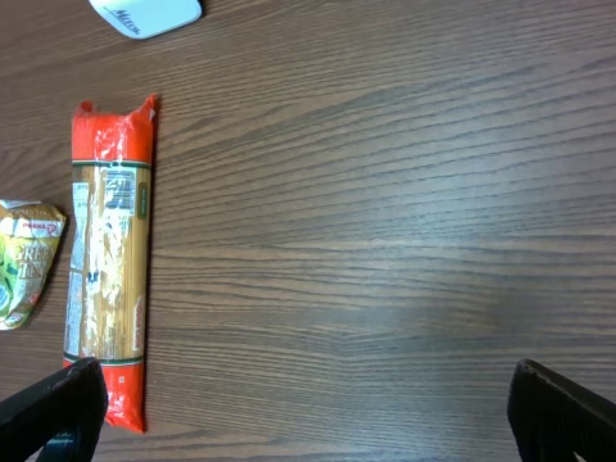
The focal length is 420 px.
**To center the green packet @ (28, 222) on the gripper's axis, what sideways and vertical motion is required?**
27.1 cm left and 9.0 cm down

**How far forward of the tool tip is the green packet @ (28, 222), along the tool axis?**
roughly 29.4 cm

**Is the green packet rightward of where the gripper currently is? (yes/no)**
no

